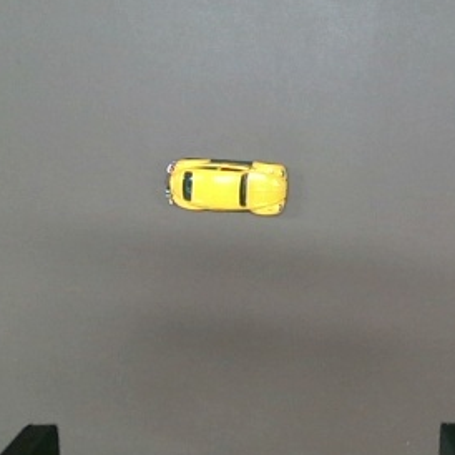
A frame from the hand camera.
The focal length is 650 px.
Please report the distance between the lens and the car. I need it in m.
0.566
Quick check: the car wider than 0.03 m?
Yes
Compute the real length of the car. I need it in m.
0.107
